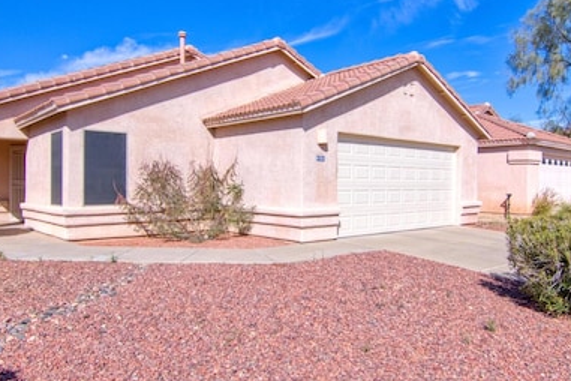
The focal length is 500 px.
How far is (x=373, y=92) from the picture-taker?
12.3 metres

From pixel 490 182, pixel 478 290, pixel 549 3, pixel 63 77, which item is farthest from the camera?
pixel 549 3

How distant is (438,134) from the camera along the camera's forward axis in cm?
1416

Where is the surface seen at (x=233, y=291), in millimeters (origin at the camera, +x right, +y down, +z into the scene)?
(-674, 1297, 6519)

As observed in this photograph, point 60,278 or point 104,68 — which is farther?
point 104,68

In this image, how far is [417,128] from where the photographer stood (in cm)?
1349

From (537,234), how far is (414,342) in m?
2.35

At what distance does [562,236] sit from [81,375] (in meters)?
5.29

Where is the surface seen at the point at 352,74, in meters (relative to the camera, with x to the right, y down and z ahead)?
(1.72, -2.97, 12.78)

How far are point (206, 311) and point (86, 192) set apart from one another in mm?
6678

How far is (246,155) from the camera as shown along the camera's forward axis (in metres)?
12.4

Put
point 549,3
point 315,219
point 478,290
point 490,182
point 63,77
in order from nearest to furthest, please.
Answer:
point 478,290
point 315,219
point 63,77
point 490,182
point 549,3

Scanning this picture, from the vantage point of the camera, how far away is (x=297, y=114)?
10.9 meters

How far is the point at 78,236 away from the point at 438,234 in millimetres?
8650

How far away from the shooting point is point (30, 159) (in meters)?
13.3

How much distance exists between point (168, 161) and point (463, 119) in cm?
871

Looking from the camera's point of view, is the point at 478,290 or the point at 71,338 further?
the point at 478,290

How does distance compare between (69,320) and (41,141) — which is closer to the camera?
(69,320)

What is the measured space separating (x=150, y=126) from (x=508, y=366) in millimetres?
9836

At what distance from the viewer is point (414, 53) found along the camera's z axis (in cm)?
1330

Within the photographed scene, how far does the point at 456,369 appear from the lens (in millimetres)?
4326

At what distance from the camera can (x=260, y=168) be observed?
39.4 feet

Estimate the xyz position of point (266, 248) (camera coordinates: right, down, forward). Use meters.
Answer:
(-0.39, 1.16, 10.24)
